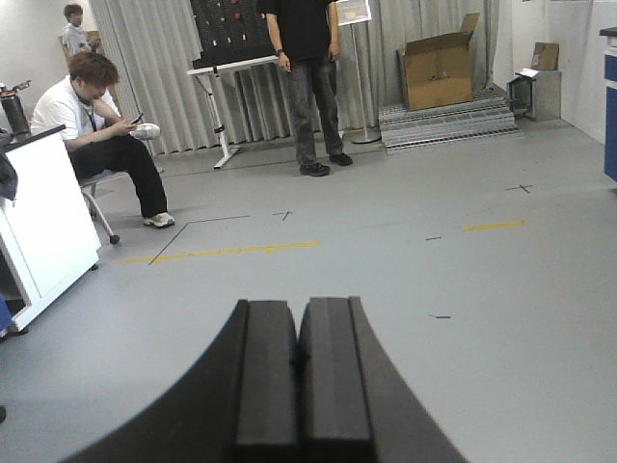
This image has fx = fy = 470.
Give me the difference in range between the white bench at (39, 221) and the spot at (13, 413), the first being farther. Tell me briefly. 0.58 meters.
Given the spot at (143, 232) and the spot at (33, 166), return the one farther from the camera. Answer in a sentence. My answer is the spot at (143, 232).
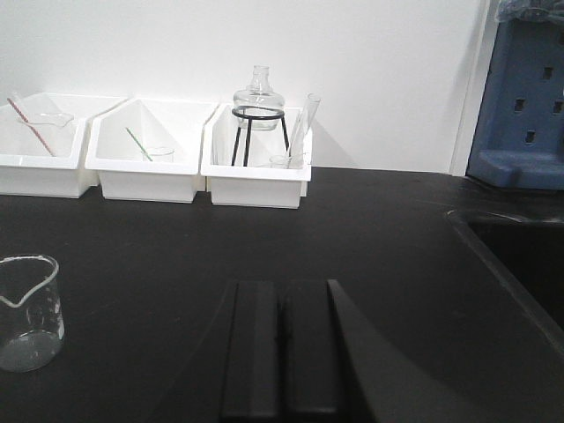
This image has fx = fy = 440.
Give me the difference in range between the blue rack at (522, 98) and the spot at (175, 176), the first being farther. Tell me briefly. 0.16 meters.
Given the spot at (550, 92) and the spot at (266, 267), return the one farther from the camera. Answer in a sentence. My answer is the spot at (550, 92).
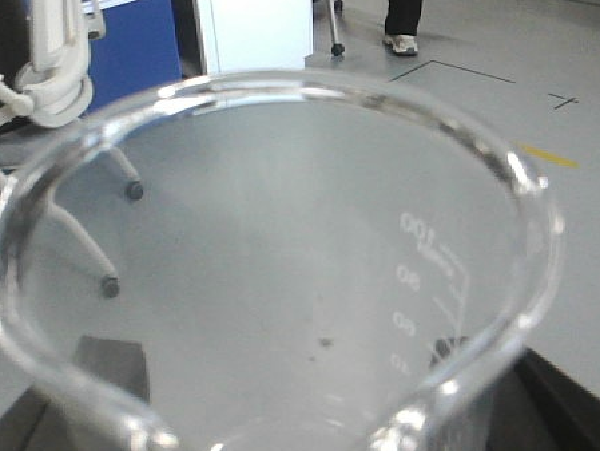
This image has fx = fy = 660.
Give me the difference in range between the white office chair at (23, 113) and the spot at (126, 151), the first being farther. Tell me briefly. 1.36 meters.
